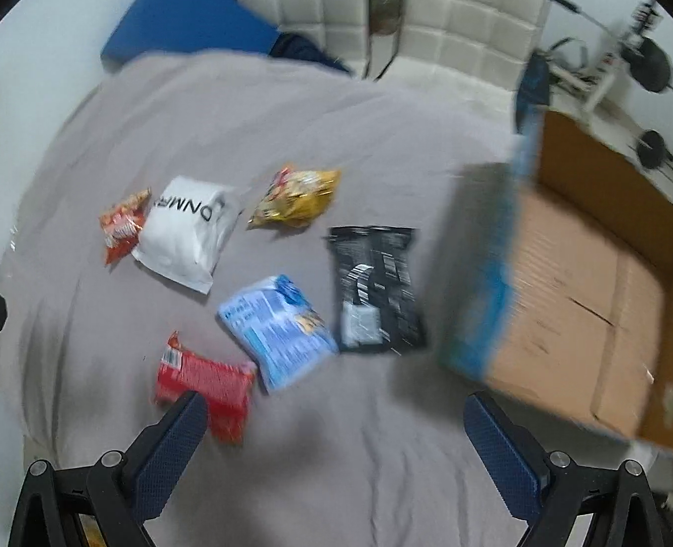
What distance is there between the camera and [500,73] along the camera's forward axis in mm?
699

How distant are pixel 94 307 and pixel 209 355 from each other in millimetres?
189

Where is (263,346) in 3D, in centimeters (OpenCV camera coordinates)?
(-6.8, 6.6, 27.1)

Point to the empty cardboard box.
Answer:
(587, 285)

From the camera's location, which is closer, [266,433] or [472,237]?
[266,433]

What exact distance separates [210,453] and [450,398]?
25.2 cm

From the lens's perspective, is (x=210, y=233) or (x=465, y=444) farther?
(x=210, y=233)

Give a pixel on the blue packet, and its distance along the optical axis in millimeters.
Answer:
(278, 333), 277 millimeters

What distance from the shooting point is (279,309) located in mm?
284

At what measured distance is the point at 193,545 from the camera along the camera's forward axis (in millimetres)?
225

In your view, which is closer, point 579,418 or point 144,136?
point 579,418

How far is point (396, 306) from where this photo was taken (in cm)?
29.3

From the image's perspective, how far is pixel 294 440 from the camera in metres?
0.26

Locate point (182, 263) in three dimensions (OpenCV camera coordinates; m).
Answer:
(-0.162, -0.014, 0.295)

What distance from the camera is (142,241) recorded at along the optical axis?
0.29 m

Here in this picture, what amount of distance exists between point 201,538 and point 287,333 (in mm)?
277

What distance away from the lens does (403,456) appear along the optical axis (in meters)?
0.25

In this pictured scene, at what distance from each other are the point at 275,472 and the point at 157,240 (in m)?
0.27

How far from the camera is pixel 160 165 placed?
35.3 centimetres
